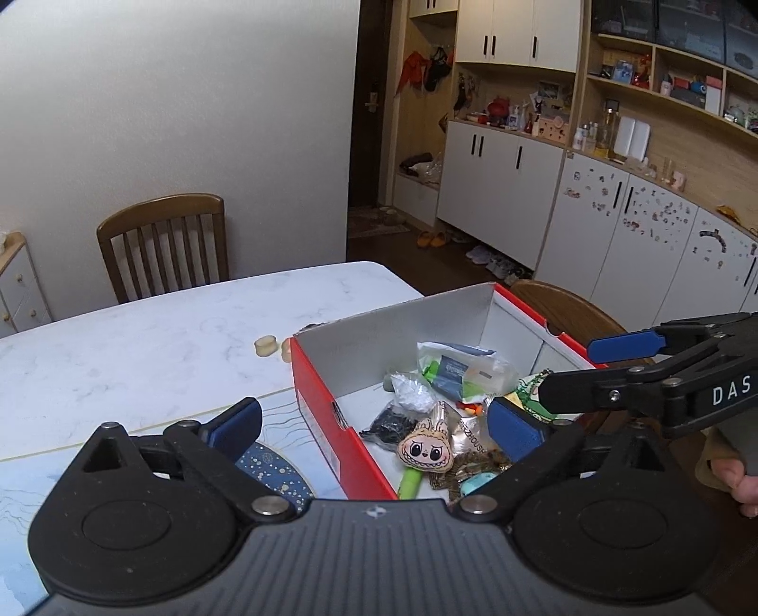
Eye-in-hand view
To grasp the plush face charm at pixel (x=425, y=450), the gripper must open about 2 in.
